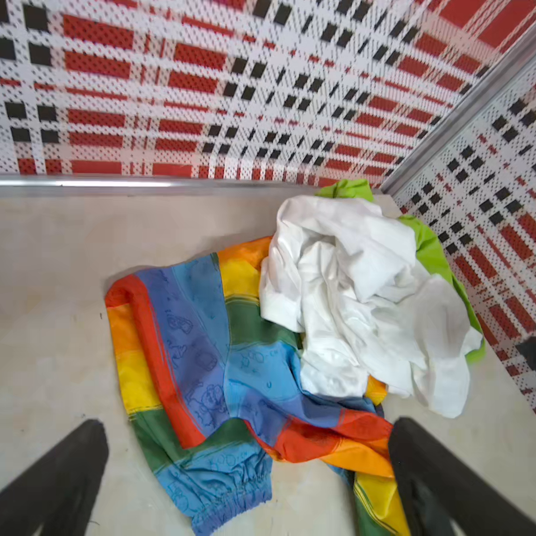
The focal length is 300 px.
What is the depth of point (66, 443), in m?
0.084
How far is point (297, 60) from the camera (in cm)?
43.0
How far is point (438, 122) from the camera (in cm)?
64.8
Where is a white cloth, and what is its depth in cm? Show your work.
Pixel: (347, 287)
Edges: (260, 283), (468, 318)
Size in the image = √((468 − 260)² + (318 − 283)²) = 211 px
Actual size ≈ 25.5 cm
Depth = focal length × actual size ÷ size in the image = 300 × 25.5 ÷ 211 = 36.3 cm
